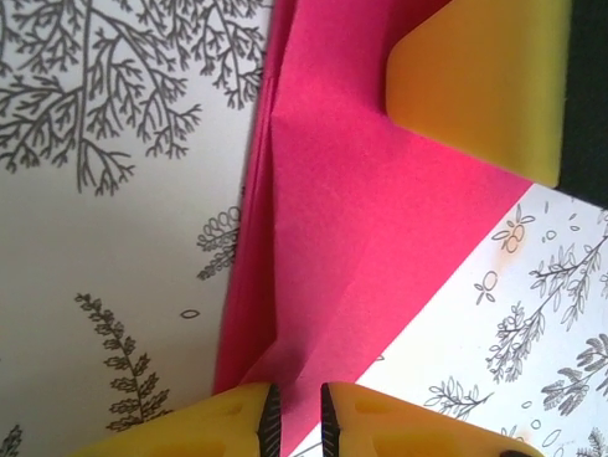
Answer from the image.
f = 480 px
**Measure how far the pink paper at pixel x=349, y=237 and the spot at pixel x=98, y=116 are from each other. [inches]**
Around 2.1 in.

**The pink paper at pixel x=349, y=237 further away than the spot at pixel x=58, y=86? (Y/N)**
Y

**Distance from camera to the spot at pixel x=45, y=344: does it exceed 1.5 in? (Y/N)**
Y

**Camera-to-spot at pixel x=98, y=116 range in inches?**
Roughly 2.7 in.

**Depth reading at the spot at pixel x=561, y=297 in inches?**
Close to 6.2 in.

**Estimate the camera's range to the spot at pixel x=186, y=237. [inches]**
3.2 in, roughly.

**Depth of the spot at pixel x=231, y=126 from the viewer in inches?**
About 3.2 in from the camera.

